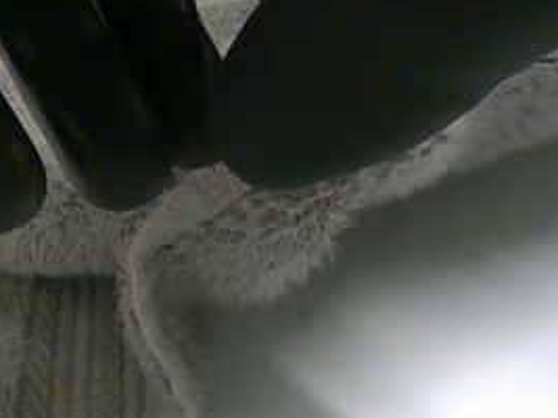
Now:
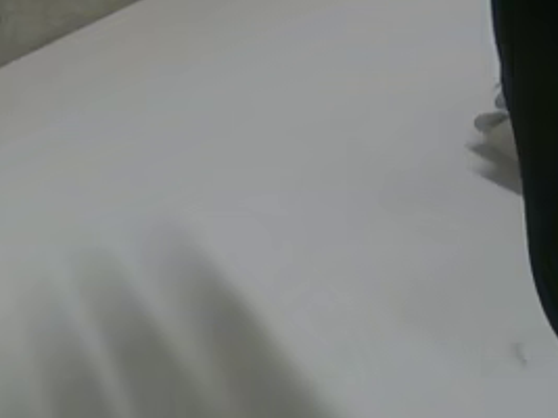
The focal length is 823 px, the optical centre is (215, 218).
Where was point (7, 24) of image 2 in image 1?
out of view
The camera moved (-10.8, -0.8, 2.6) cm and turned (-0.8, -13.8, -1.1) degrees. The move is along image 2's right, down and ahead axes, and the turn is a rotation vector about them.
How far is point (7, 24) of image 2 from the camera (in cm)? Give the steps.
Match in image 1: out of view, so can't triangulate
Depth ≈ 63.4 cm
